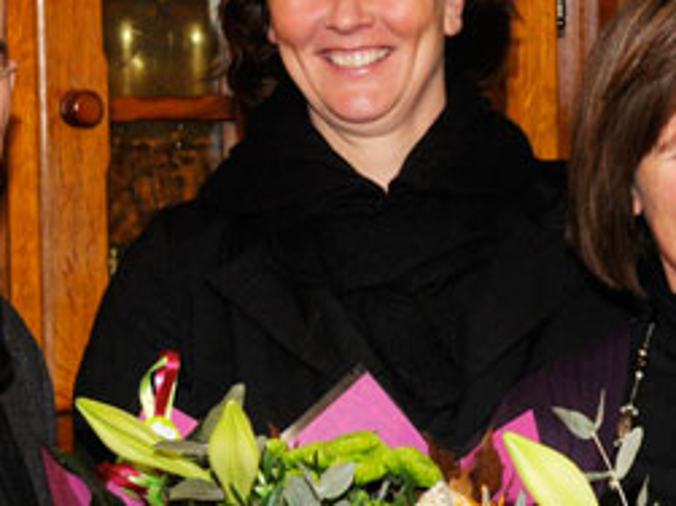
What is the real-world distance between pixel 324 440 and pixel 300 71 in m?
0.87

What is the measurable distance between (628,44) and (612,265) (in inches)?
11.2

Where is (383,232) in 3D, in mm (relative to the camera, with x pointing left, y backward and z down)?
(-62, -2456, -27)

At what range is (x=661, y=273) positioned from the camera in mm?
2314

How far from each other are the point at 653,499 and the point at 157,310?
69 cm

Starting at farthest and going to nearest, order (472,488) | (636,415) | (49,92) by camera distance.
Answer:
1. (49,92)
2. (636,415)
3. (472,488)

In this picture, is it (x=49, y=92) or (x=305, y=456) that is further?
(x=49, y=92)

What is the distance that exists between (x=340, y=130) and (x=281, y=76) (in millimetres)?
165

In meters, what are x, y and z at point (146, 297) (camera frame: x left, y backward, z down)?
(0.25, -2.39, 0.06)

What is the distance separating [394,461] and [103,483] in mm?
298

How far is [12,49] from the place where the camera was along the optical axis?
2879 mm

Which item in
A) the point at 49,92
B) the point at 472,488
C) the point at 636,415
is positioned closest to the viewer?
the point at 472,488

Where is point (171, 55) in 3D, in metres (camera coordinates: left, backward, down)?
(0.28, -3.13, -0.33)

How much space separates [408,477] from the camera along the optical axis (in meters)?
1.67

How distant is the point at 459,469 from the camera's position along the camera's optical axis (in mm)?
1668

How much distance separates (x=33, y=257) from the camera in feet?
9.49

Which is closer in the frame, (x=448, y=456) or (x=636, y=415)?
(x=448, y=456)

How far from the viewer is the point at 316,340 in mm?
2350

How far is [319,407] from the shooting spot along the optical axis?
1.77 meters

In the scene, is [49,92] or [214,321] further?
[49,92]

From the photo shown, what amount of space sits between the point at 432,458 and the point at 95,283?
1405 mm

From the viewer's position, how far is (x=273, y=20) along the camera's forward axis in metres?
2.51

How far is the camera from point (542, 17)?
129 inches
